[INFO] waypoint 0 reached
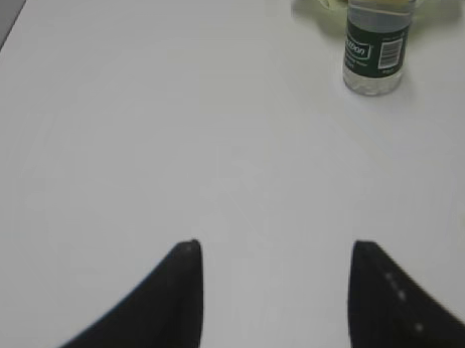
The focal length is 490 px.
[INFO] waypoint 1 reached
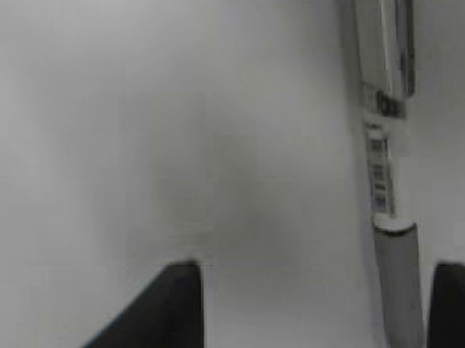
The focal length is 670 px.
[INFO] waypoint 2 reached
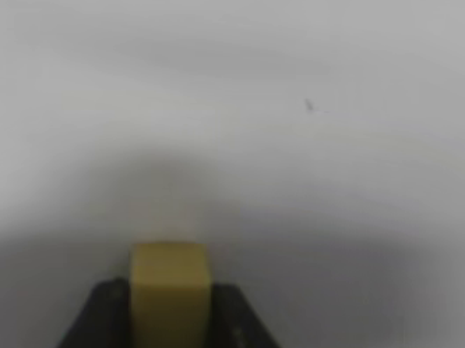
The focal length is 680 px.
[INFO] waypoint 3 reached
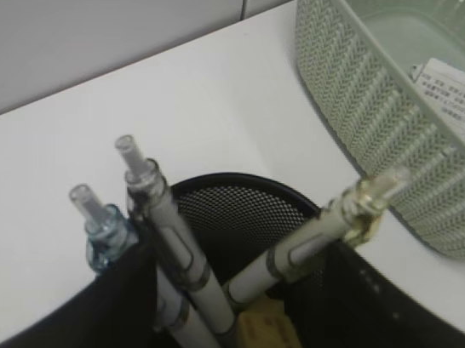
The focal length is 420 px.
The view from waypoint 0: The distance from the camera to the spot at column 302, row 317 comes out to 35.5 centimeters.
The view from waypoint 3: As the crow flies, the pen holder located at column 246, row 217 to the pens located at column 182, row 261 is 3.3 centimeters.
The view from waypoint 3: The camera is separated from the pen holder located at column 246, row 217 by 16.1 centimeters.
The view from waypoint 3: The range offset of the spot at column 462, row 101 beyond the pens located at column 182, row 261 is 11.3 centimeters.
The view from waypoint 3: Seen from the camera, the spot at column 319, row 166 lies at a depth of 26.7 centimeters.
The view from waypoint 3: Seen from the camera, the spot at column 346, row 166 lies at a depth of 26.8 centimeters.
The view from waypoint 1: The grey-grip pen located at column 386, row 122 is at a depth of 17.2 centimeters.
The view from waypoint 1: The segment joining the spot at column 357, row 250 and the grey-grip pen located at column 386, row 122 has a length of 4.1 centimeters.
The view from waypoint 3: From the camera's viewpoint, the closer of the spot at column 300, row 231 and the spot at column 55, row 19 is the spot at column 300, row 231.
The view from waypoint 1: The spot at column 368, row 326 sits 20.2 centimeters from the camera.
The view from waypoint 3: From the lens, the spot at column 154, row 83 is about 28.0 centimeters away.
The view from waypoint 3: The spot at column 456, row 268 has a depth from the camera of 24.6 centimeters.
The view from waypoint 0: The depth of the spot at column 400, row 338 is 8.1 centimeters.
